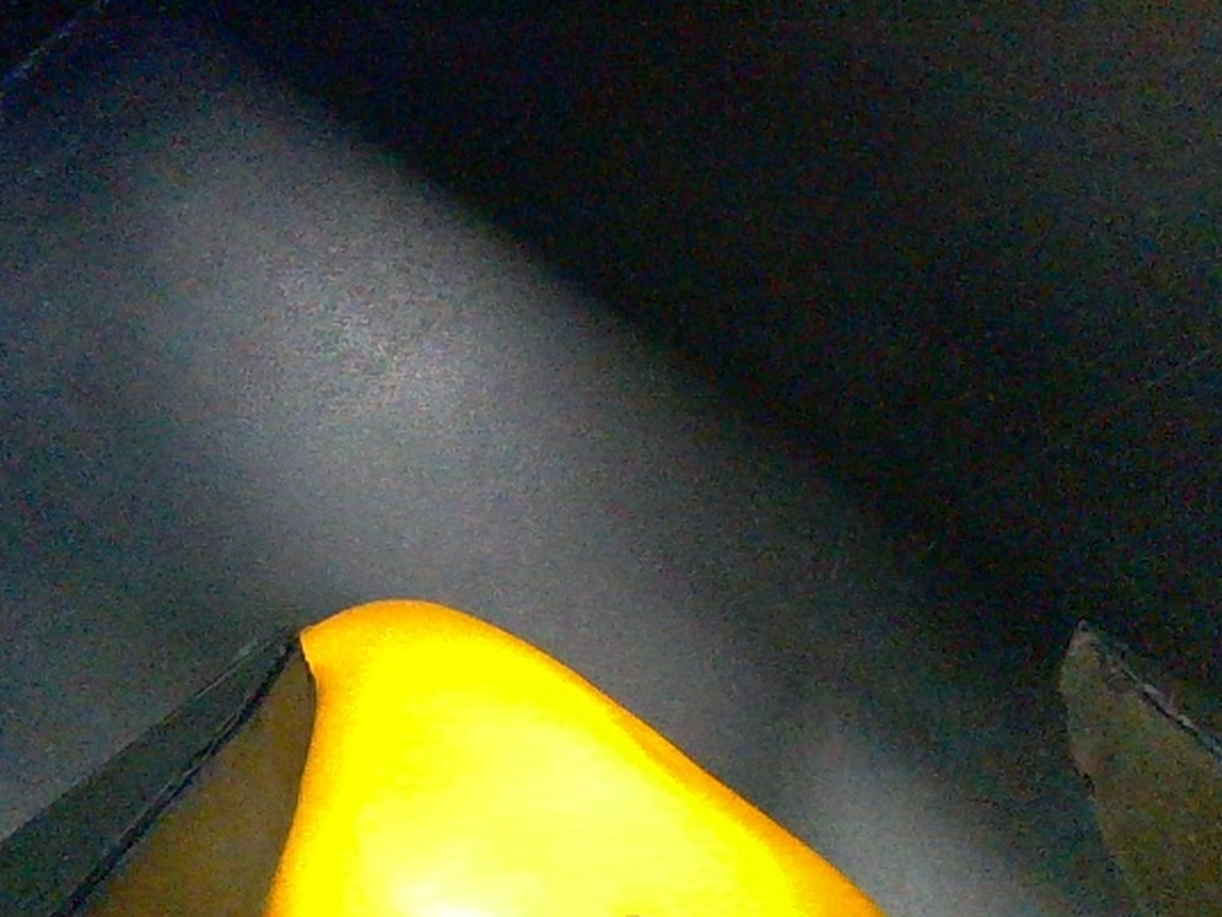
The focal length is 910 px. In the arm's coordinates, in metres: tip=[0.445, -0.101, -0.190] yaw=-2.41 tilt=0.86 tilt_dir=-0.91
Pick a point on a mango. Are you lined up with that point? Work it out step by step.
Mango: at (529, 833)
Going straight down, the gripper lands at: (625, 689)
Offset right in the picture: about -0.015 m
Offset up in the picture: about -0.017 m
Picture right, in the arm's axes = (cos(yaw), sin(yaw)) = (cos(-2.41), sin(-2.41)) = (-0.744, -0.668)
Picture up, in the arm's axes = (-sin(yaw), cos(yaw)) = (0.668, -0.744)
Move = offset right * picture right + offset up * picture up = -0.015 * (-0.744, -0.668) + (-0.017) * (0.668, -0.744) = (0.000, 0.023) m
Target = tip + move = (0.445, -0.101) + (0.000, 0.023) = (0.445, -0.078) m
Distance to move = sqrt(0.000^2 + 0.023^2) = 0.023 m
Lined up (within 0.02 m)? 0.023 >= 0.02, so no
